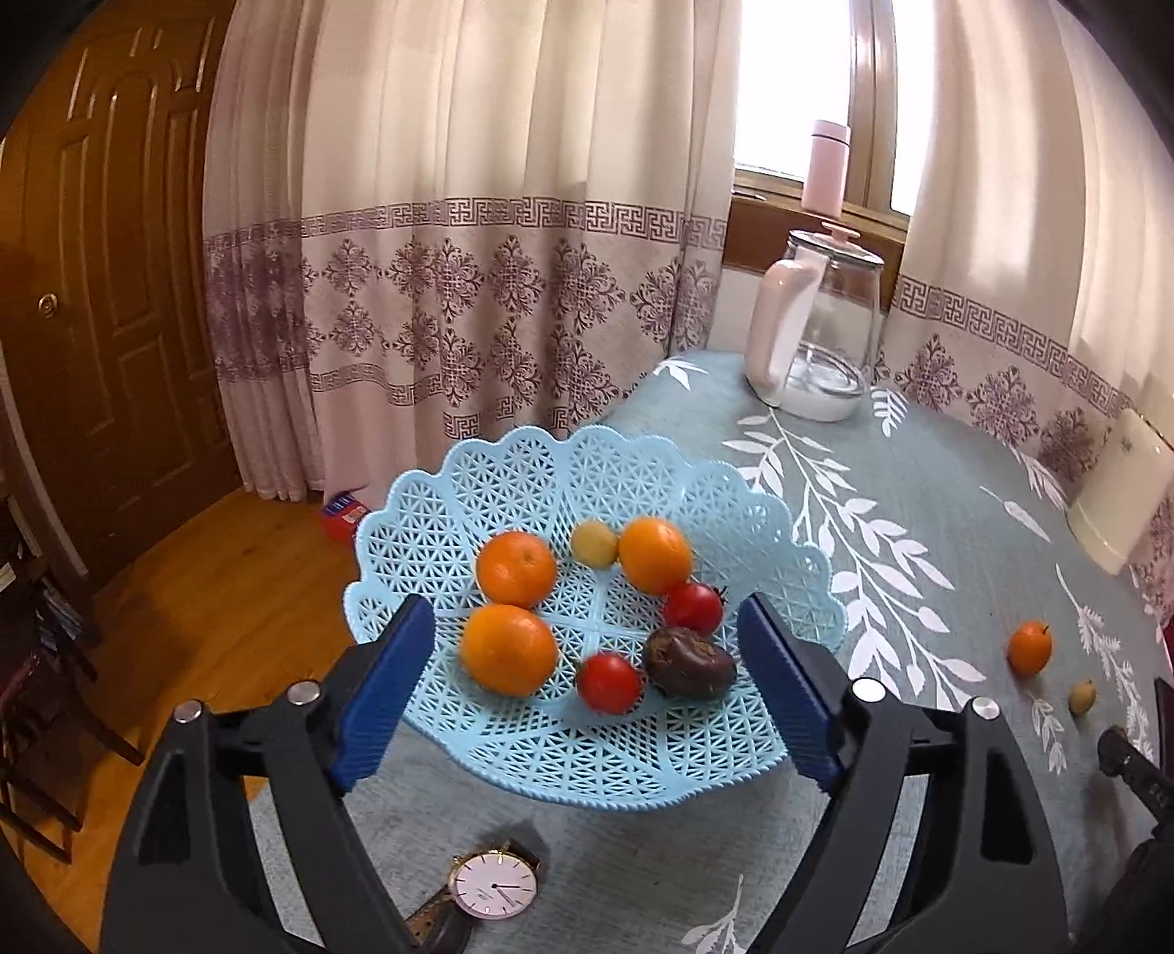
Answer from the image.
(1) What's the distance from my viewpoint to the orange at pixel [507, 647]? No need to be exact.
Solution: 0.17 m
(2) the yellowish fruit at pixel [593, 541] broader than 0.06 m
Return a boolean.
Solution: false
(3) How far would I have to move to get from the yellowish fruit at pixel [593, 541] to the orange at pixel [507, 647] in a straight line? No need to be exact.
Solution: 0.09 m
